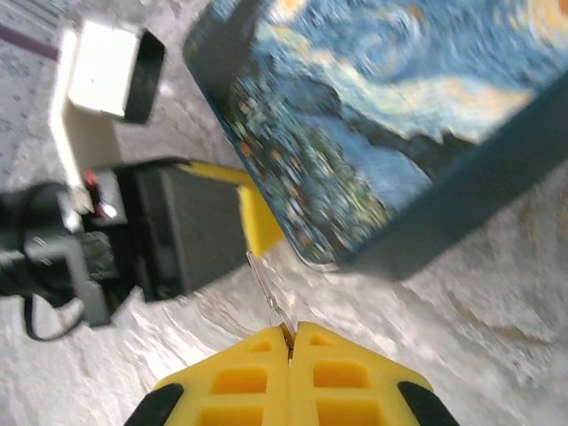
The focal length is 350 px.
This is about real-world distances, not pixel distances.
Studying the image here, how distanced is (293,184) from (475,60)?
0.070 m

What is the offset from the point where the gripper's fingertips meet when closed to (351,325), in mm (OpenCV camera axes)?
(33, 23, 87)

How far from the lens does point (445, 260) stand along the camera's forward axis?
0.527 ft

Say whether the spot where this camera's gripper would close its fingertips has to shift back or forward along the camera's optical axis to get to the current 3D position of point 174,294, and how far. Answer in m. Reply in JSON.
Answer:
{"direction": "forward", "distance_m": 0.050}

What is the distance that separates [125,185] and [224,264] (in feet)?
0.173

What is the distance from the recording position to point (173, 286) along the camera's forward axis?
14.3 centimetres

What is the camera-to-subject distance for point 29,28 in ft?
2.129

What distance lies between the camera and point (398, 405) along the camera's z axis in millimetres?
57

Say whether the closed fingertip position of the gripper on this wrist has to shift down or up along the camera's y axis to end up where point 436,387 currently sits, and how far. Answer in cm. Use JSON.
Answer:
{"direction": "down", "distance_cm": 4.1}

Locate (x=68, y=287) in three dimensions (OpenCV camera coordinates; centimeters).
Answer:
(-9.6, 3.3, 15.1)

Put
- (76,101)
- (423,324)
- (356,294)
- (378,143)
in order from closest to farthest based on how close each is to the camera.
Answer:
(378,143) < (76,101) < (423,324) < (356,294)

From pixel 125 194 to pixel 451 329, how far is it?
0.500ft

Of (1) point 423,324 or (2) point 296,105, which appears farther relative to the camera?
(1) point 423,324

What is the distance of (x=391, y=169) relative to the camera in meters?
0.108

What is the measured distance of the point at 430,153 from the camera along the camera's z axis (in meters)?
0.101

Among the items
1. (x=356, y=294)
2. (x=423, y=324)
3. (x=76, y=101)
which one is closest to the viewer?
(x=76, y=101)

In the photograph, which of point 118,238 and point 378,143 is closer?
point 378,143

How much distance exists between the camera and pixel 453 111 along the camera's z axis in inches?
3.94

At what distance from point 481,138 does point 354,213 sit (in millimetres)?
42

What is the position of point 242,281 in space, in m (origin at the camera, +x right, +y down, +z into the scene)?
(-0.029, 0.046, 0.231)

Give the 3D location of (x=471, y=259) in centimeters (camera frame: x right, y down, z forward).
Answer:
(8.3, 2.1, 15.5)

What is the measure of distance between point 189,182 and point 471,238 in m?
0.128

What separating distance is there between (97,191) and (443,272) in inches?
6.16

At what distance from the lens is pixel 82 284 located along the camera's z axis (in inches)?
4.97

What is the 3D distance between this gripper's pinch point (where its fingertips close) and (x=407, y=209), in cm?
5.2

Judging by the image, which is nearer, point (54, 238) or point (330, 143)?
point (330, 143)

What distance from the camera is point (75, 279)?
0.127 meters
